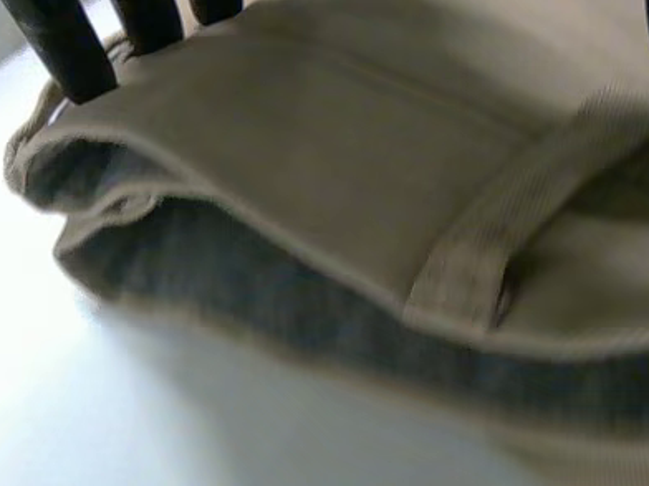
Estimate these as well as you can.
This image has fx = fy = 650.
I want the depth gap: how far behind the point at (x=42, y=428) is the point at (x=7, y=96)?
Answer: 25.7 cm
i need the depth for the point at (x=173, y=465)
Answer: 22.4 cm
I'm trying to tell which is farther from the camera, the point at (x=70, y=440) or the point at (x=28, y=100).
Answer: The point at (x=28, y=100)
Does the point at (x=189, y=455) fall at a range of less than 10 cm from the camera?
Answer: No
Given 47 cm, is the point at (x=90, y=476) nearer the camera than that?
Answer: Yes
